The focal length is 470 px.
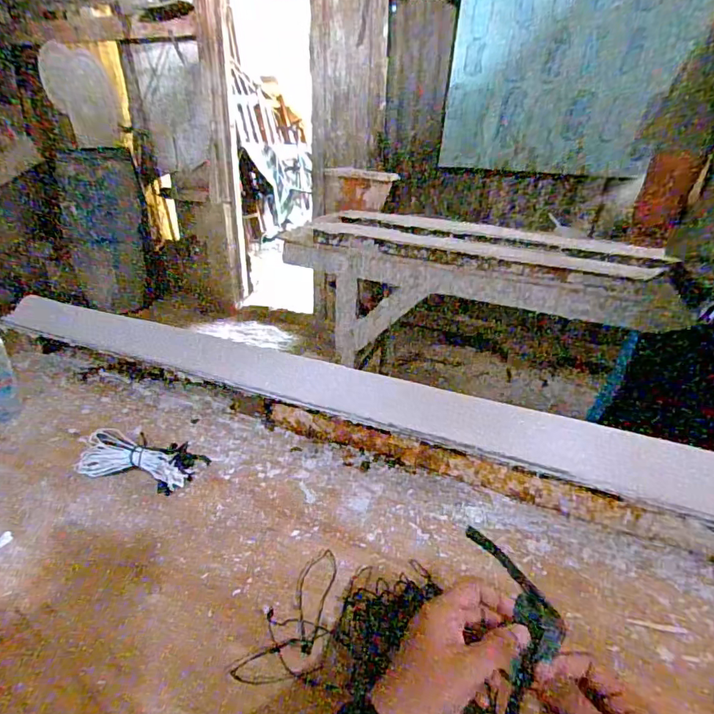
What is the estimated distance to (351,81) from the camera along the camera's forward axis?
7.216 feet

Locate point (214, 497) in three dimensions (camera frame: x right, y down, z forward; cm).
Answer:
(-17.9, 17.5, 55.7)

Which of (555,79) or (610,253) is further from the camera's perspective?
(555,79)

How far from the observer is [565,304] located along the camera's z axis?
4.512ft

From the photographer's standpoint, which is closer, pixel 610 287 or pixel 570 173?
pixel 610 287

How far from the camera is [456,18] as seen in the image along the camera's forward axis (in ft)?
7.140

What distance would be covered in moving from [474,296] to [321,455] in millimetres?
976

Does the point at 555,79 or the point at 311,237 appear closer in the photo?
the point at 311,237

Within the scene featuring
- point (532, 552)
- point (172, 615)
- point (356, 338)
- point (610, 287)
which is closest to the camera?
point (172, 615)

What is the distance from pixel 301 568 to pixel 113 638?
188mm

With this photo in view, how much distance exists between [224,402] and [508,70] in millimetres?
2070

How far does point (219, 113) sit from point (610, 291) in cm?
216.8

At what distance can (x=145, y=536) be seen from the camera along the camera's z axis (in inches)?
19.52

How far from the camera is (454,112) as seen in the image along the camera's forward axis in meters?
2.319

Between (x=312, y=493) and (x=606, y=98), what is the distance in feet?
6.858

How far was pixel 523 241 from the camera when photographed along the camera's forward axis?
1.514m

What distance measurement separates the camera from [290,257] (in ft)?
5.424

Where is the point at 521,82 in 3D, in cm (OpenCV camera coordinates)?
(65.6, -112.5, 214.3)

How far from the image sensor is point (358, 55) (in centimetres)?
211.4

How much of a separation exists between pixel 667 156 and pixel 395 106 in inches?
64.42

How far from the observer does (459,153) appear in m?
2.369

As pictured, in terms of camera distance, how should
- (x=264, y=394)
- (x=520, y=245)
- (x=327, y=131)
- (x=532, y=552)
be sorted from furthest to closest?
(x=327, y=131) → (x=520, y=245) → (x=264, y=394) → (x=532, y=552)

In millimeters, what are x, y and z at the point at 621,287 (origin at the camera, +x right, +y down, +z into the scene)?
(653, -166, 1297)
